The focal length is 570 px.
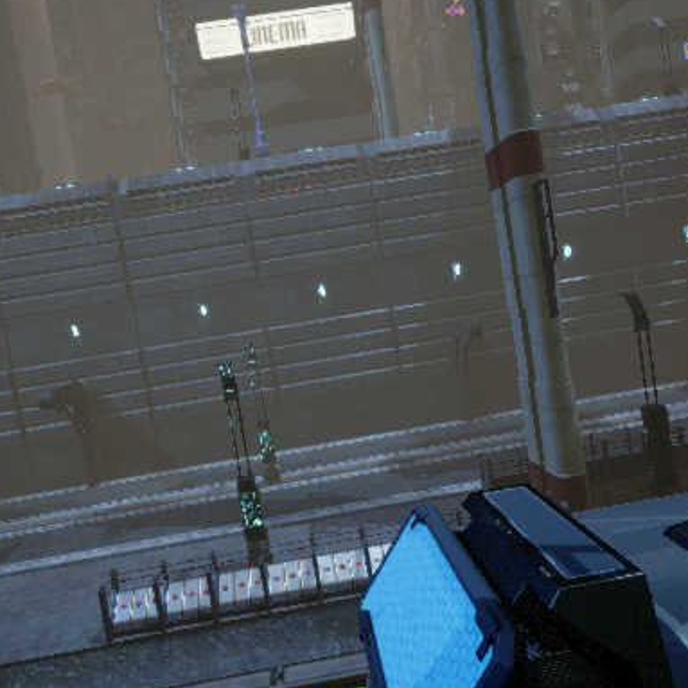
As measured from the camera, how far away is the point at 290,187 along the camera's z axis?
27386mm

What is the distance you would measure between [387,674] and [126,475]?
82.8ft

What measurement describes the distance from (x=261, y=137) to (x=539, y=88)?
21.4m

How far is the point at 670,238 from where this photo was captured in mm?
28675

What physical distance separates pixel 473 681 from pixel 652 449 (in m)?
14.6

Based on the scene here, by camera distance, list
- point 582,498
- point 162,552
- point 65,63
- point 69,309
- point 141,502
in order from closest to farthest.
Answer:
point 582,498 → point 162,552 → point 141,502 → point 69,309 → point 65,63

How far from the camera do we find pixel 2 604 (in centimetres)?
1563

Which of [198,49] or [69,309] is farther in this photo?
[198,49]

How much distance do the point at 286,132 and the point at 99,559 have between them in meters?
29.2

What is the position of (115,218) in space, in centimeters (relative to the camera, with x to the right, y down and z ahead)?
(-1076, -594, 2659)

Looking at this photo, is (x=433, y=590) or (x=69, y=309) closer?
(x=433, y=590)

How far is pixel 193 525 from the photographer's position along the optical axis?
1947cm

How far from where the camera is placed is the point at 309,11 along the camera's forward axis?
36.6m

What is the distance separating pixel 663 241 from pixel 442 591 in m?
29.2

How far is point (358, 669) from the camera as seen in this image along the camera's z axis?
11.3m

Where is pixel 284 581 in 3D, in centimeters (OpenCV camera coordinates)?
(-141, 554, 1356)

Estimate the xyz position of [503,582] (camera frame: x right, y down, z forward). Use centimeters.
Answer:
(118, 178, 437)

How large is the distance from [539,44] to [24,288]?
34.6 metres

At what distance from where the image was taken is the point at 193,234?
1044 inches

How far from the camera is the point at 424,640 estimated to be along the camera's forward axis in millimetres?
4410

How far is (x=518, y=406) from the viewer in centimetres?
2860

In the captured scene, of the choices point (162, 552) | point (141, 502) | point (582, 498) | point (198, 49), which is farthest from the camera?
point (198, 49)

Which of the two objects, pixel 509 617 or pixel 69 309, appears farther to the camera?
pixel 69 309
